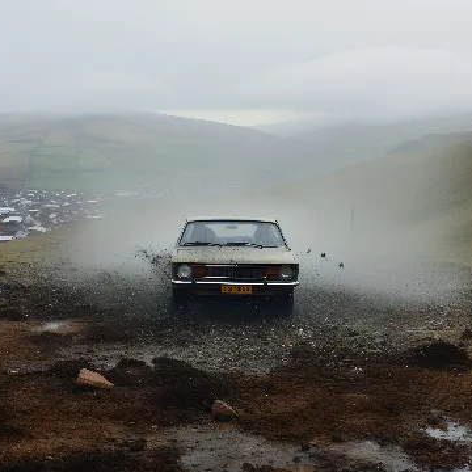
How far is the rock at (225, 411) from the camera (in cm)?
592.6
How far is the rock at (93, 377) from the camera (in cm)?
669.1
